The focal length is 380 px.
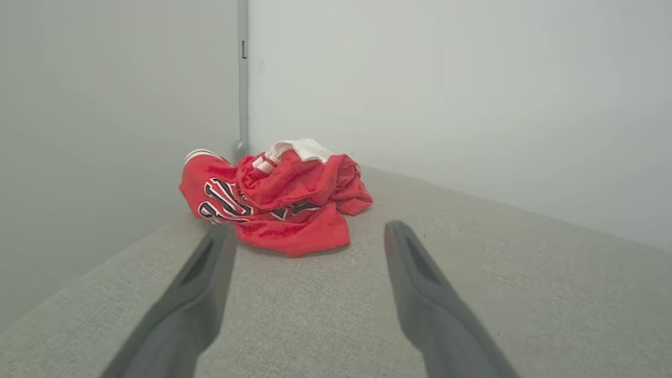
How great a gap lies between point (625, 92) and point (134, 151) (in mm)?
800

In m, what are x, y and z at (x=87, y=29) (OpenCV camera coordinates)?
(-0.370, -0.238, 0.549)

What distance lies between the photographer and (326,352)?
0.814 feet

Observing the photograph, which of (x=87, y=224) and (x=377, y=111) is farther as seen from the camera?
(x=377, y=111)

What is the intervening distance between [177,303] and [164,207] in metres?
0.75

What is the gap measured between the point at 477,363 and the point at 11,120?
0.64m

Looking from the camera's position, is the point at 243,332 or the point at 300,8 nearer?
the point at 243,332

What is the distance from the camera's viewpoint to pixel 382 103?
0.74m

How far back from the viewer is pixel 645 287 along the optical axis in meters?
0.33

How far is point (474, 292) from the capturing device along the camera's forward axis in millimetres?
309

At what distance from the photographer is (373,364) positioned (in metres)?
0.24

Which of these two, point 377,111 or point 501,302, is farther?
point 377,111

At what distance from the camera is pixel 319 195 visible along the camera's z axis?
0.36m

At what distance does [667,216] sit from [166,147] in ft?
2.87

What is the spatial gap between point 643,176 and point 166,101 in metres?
0.82

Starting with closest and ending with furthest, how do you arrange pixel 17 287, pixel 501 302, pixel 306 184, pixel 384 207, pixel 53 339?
1. pixel 53 339
2. pixel 501 302
3. pixel 306 184
4. pixel 384 207
5. pixel 17 287

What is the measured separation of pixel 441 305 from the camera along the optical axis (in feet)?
0.24

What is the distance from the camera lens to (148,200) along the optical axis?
713 millimetres

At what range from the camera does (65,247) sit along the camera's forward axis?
586 millimetres

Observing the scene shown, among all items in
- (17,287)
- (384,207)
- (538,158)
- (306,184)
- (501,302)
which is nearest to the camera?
(501,302)

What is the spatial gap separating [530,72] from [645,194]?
10.57 inches

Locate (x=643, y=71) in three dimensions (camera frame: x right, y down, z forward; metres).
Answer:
(0.445, -0.170, 0.551)

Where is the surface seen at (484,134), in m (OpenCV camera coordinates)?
(0.261, -0.096, 0.679)
